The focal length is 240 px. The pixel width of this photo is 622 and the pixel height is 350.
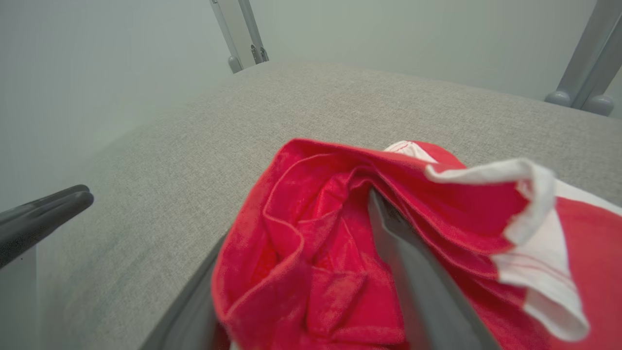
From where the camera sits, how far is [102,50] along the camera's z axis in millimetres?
635

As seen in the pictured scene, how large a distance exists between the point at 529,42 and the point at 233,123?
0.543 meters

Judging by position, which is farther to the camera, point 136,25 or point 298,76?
point 136,25

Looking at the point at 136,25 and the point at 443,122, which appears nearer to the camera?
the point at 443,122

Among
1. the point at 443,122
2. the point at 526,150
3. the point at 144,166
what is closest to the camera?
the point at 526,150

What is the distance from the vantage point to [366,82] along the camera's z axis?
32.3 centimetres

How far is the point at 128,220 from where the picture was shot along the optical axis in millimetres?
226

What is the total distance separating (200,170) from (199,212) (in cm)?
5.8

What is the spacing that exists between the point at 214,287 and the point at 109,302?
0.179m

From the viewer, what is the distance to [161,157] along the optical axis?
0.289m

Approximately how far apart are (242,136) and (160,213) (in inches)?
4.50

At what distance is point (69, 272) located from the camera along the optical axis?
0.206 meters

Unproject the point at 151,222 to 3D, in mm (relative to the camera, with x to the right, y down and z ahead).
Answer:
(-144, 45, 216)

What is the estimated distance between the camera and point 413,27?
21.67 inches

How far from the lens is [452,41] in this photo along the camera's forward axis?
1.675ft

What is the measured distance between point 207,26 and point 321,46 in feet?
1.378

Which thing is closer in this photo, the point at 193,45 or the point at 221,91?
the point at 221,91

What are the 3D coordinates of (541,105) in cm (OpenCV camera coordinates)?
(23.4, -6.9, 23.5)

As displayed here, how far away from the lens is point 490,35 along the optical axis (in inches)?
18.06

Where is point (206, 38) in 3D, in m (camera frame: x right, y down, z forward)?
(-0.374, -0.485, 0.853)

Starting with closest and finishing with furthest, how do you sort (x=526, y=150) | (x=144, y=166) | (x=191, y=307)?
(x=191, y=307)
(x=526, y=150)
(x=144, y=166)

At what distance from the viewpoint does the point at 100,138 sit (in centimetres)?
68.7

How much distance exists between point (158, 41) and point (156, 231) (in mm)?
791
